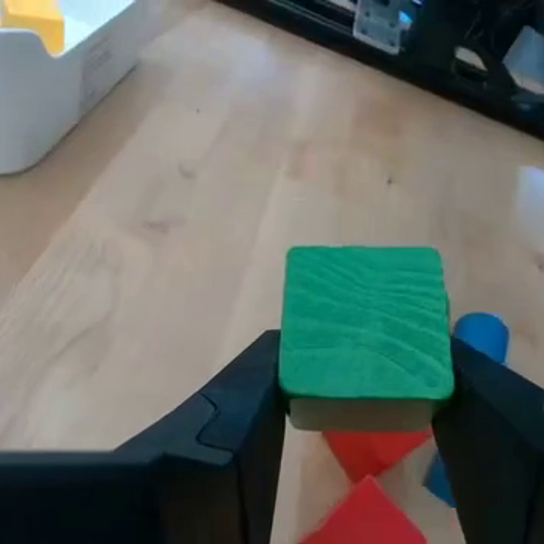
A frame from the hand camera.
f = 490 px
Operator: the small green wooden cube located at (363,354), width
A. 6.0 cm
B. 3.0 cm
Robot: B
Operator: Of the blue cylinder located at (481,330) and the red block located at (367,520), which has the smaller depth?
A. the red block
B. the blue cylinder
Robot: A
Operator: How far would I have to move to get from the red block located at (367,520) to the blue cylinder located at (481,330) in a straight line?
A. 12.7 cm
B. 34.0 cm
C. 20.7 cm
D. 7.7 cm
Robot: A
